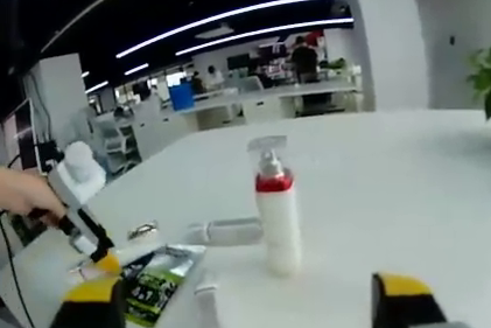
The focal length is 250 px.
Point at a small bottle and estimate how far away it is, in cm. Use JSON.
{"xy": [274, 185], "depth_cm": 24.2}
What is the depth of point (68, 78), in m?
3.683
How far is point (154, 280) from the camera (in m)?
0.304
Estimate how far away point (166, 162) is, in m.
0.867
